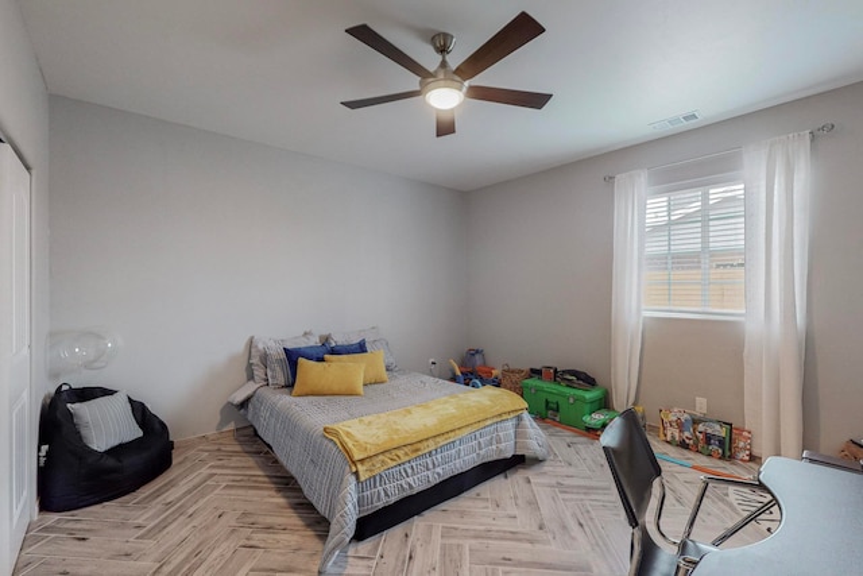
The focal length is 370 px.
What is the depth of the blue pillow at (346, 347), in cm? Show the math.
Endpoints: (329, 352), (366, 345)
Actual span ≈ 36.7 cm
Span in pixels = √((366 - 329)² + (352 - 345)²) = 38 px
Depth = focal length · actual span / span in pixels = 370 · 36.7 / 38 = 357.3 cm
